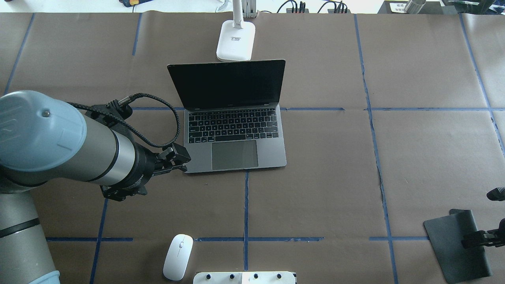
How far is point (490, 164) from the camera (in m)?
0.840
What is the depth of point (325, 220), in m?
0.776
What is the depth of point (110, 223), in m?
0.765
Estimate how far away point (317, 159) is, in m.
0.838
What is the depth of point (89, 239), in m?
0.754
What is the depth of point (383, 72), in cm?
94.9
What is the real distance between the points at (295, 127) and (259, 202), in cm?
26.0
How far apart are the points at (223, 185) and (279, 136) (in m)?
0.228
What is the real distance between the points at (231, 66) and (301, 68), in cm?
24.5
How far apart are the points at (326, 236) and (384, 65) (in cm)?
62.5
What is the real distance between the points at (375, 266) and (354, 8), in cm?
102.0
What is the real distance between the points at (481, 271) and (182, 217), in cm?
81.0
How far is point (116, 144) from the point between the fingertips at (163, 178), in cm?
22.3
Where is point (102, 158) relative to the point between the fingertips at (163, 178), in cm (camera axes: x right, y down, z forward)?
0.5, -5.5, -23.5
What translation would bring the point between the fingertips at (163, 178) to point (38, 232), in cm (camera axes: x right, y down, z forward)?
-6.6, 3.0, -24.0
